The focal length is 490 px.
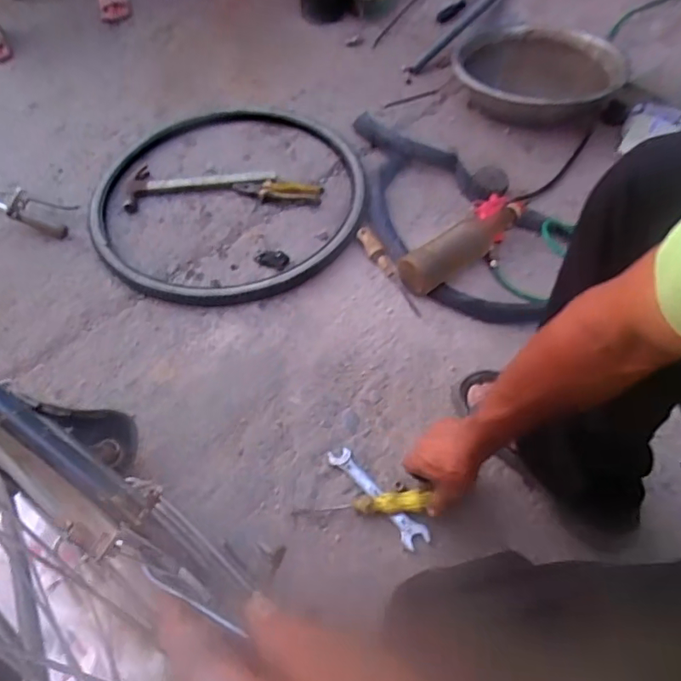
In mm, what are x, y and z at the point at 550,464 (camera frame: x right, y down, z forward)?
(273, 162, 682)

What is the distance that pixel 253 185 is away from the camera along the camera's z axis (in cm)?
105.7

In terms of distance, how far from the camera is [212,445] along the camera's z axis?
757 mm

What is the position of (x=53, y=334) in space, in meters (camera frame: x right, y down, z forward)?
(-0.521, -0.010, 0.863)

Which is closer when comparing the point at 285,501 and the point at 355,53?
the point at 285,501

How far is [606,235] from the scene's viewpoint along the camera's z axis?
487 mm

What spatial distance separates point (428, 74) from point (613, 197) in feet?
3.557

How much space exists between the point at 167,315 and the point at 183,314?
0.031 meters

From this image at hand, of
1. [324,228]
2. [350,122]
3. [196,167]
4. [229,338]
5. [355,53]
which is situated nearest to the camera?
[229,338]

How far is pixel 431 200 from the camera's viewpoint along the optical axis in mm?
1054

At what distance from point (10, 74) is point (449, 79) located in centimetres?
123.9

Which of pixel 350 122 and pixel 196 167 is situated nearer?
pixel 196 167

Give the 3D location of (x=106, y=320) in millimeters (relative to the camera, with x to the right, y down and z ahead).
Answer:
(-436, -38, 889)

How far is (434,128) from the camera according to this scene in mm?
1160

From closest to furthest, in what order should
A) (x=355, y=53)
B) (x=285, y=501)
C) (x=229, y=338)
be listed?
(x=285, y=501)
(x=229, y=338)
(x=355, y=53)

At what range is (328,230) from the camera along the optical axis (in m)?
1.009

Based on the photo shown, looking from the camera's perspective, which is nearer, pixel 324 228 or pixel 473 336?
pixel 473 336

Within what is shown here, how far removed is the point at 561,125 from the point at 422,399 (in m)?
0.811

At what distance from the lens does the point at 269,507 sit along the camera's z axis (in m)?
0.703

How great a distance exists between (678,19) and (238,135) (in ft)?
3.946

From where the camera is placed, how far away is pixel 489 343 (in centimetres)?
86.4

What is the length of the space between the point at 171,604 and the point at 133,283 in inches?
30.74

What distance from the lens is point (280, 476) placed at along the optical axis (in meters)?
0.735
